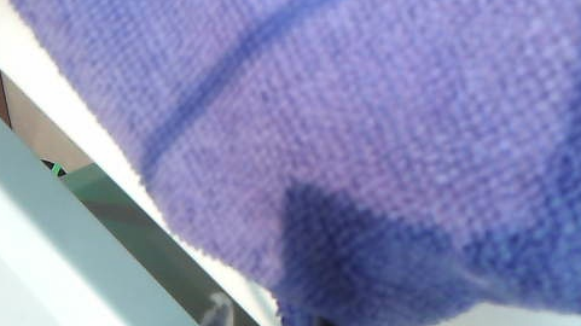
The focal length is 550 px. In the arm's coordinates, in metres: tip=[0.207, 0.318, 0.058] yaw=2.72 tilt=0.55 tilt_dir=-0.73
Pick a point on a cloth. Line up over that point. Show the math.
Cloth: at (385, 45)
Going straight down, the gripper lands at: (299, 280)
Error right in the image ≈ 0.014 m
Error up in the image ≈ 0.047 m
Image right, in the arm's axes = (cos(yaw), sin(yaw)) = (cos(2.72), sin(2.72)) = (-0.912, 0.409)
Image up, in the arm's axes = (-sin(yaw), cos(yaw)) = (-0.409, -0.912)
Move = error right · image right + error up · image up = 0.014 · (-0.912, 0.409) + 0.047 · (-0.409, -0.912) = (-0.032, -0.037) m
Goal = tip + move = (0.207, 0.318) + (-0.032, -0.037) = (0.175, 0.281) m
Length of the move = √((-0.032)² + (-0.037)²) = 0.049 m
Lined up before moving (within 0.02 m)? 0.049 ≥ 0.02, so no
